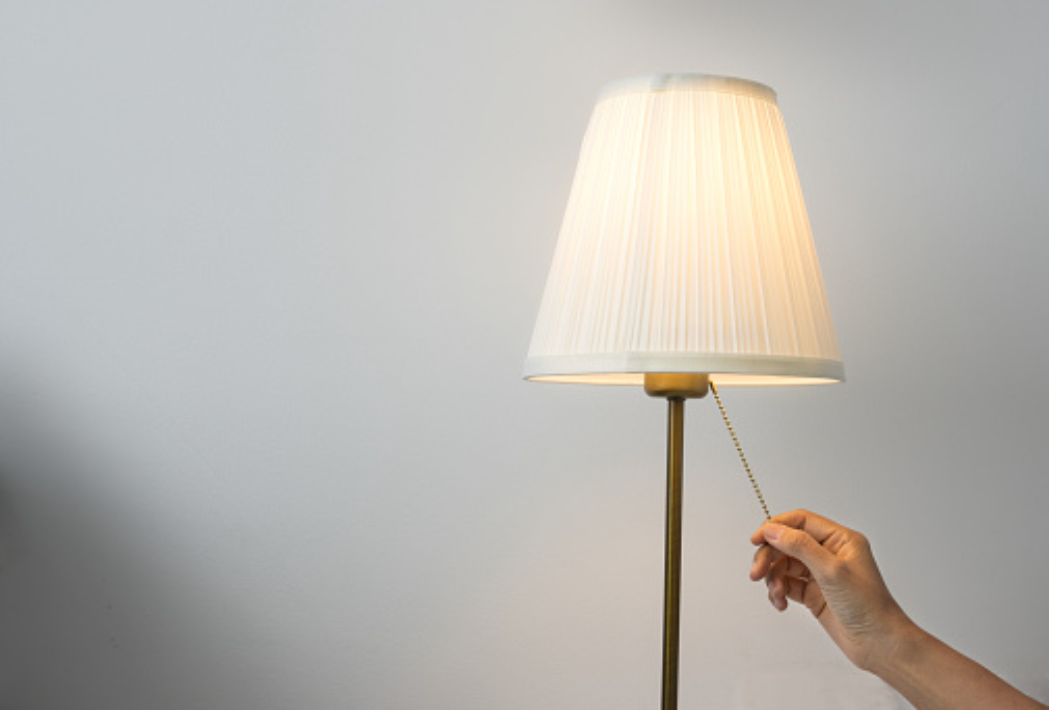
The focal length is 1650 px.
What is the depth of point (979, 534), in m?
1.437
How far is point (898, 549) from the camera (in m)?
1.428
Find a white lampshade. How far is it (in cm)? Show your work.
Location: (684, 246)
Edges: (684, 370), (688, 75)
Size in the image = sqrt((688 - 684)^2 + (370 - 75)^2) = 295 px
True size ≈ 19.9 cm
Distance from the camera = focal length * true size / size in the image = 1650 * 19.9 / 295 = 111.3 cm
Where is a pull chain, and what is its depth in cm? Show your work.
Location: (740, 451)
Edges: (711, 383), (769, 517)
Size in the image = sqrt((769 - 711)^2 + (517 - 383)^2) = 146 px
True size ≈ 11.3 cm
Distance from the camera = focal length * true size / size in the image = 1650 * 11.3 / 146 = 127.7 cm
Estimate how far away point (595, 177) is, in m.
1.146
